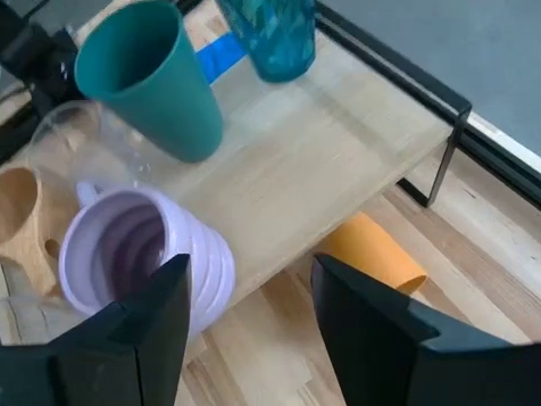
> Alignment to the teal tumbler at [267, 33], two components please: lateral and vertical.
right 26 millimeters / up 81 millimeters
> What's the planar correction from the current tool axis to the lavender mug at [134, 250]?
left 75 millimeters / down 73 millimeters
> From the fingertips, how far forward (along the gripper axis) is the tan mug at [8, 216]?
around 237 millimeters
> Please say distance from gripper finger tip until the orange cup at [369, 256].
around 262 millimeters
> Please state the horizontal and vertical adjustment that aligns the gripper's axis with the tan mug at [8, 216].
left 220 millimeters / down 82 millimeters
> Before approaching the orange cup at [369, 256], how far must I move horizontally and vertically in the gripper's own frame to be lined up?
right 126 millimeters / down 107 millimeters
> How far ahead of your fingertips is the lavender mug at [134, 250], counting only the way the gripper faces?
around 149 millimeters
